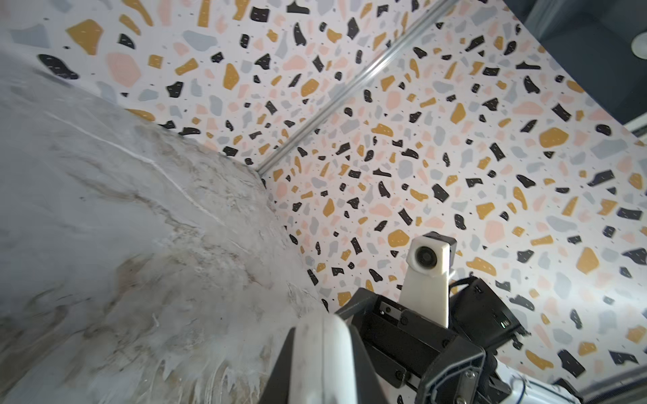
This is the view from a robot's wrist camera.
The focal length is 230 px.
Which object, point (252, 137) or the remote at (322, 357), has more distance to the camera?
Point (252, 137).
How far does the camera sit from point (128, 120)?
45.4cm or so.
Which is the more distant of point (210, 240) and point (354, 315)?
Point (210, 240), I'd say.
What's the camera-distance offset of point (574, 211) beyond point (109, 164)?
Point (574, 211) sits 24.1cm further back.
